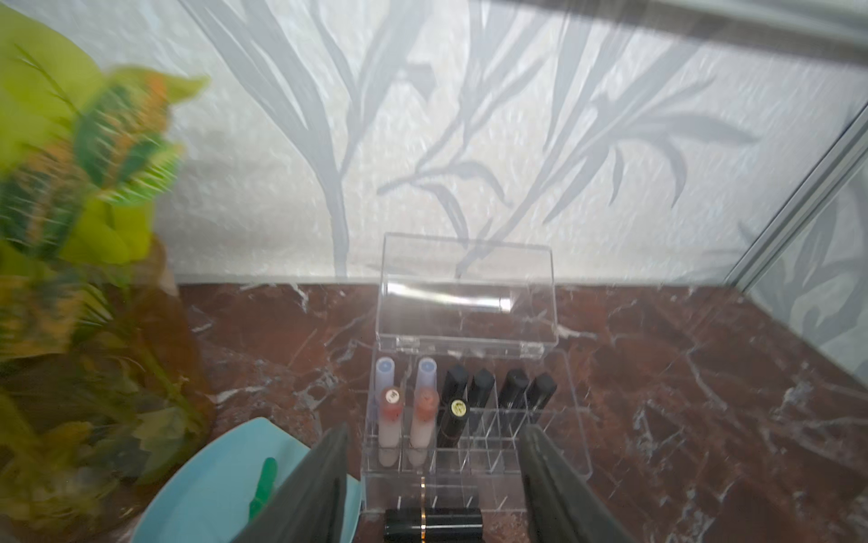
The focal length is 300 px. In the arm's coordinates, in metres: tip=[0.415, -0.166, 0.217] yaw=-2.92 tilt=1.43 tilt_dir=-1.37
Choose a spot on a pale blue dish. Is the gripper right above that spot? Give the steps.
Pale blue dish: at (197, 512)
Going straight down, the gripper lands: below the image
Offset right in the image ≈ -0.158 m
Offset up in the image ≈ 0.044 m
Image right, in the arm's axes = (cos(yaw), sin(yaw)) = (cos(-2.92), sin(-2.92)) = (-0.976, -0.220)
Image up, in the arm's axes = (-sin(yaw), cos(yaw)) = (0.220, -0.976)
Move = offset right × image right + offset up × image up = -0.158 × (-0.976, -0.220) + 0.044 × (0.220, -0.976) = (0.164, -0.008) m
Target = tip + move = (0.415, -0.166) + (0.164, -0.008) = (0.579, -0.174) m
Length of the move = √(0.164² + (-0.008)²) = 0.164 m
Lined up (within 0.02 m)? 0.164 ≥ 0.02, so no
